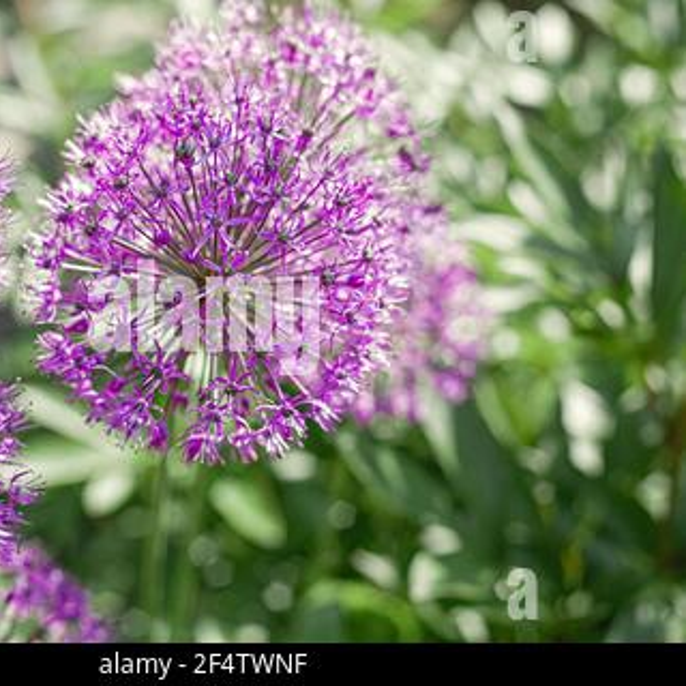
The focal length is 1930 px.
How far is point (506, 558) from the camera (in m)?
0.666
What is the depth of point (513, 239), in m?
0.645
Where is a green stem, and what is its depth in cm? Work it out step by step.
Location: (155, 554)
Opposite edges: (153, 639), (159, 457)
Span in the image = sqrt((159 - 153)^2 + (639 - 457)^2) = 182 px
Physical span: about 5.6 cm
Depth = focal length * physical span / span in the image = 1930 * 5.6 / 182 = 59.4 cm
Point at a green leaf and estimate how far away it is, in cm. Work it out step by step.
Location: (249, 511)
Opposite edges: (217, 483), (284, 541)
Span in the image = sqrt((284 - 217)^2 + (541 - 483)^2) = 89 px
Physical span: about 3.2 cm
Depth = focal length * physical span / span in the image = 1930 * 3.2 / 89 = 69.4 cm
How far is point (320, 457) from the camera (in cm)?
73.1
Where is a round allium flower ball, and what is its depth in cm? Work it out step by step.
Location: (431, 331)
Opposite edges: (408, 421), (440, 209)
Span in the image = sqrt((440 - 408)^2 + (421 - 209)^2) = 214 px
Physical span: about 7.2 cm
Depth = focal length * physical span / span in the image = 1930 * 7.2 / 214 = 64.9 cm
